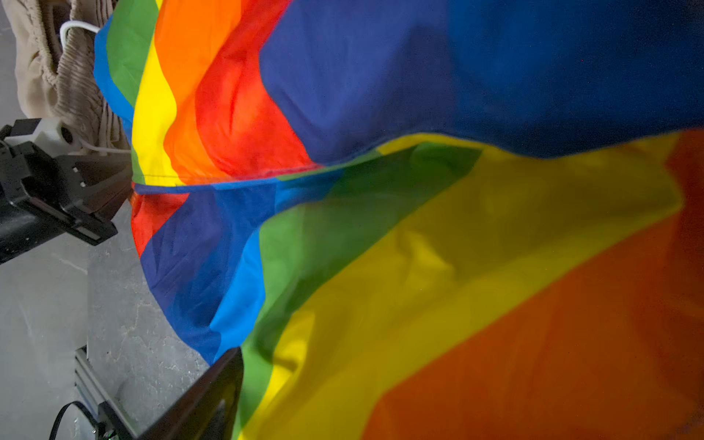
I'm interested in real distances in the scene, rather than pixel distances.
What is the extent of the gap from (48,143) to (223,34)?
0.972 feet

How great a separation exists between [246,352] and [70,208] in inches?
10.20

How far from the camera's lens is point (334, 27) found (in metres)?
0.074

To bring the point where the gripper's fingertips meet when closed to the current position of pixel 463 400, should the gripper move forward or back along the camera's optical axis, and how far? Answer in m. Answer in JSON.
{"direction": "back", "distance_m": 0.023}

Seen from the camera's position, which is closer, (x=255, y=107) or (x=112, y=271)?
(x=255, y=107)

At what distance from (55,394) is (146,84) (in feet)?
2.560

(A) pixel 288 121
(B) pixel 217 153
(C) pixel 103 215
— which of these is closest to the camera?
(A) pixel 288 121

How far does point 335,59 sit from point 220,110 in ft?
0.226

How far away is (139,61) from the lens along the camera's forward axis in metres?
0.199

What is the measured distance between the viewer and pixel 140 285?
0.365 metres

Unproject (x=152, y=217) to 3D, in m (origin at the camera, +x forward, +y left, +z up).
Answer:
(0.246, 0.187, 0.002)

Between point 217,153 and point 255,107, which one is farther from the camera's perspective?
point 217,153

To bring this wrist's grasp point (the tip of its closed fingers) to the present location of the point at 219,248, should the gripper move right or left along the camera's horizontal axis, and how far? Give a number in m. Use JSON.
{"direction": "left", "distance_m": 0.097}

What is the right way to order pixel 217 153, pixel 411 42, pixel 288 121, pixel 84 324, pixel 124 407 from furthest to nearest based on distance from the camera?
pixel 84 324 → pixel 124 407 → pixel 217 153 → pixel 288 121 → pixel 411 42

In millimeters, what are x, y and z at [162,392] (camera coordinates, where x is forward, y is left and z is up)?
(323, 233, -213)

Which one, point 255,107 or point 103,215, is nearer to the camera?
point 255,107

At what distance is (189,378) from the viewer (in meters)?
0.284

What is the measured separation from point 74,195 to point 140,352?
0.245 meters

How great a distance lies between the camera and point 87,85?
0.298m

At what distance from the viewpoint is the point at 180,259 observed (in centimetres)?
22.5

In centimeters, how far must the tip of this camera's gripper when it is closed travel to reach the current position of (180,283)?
19.1

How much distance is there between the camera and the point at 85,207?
0.244 meters

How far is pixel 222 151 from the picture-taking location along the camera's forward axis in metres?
0.127

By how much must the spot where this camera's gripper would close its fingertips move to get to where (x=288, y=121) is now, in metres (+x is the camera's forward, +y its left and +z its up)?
(0.006, 0.020, 0.087)

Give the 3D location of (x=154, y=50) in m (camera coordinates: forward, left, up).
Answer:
(0.168, 0.126, 0.108)

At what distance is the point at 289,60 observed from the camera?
3.47 inches

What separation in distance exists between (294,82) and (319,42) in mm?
16
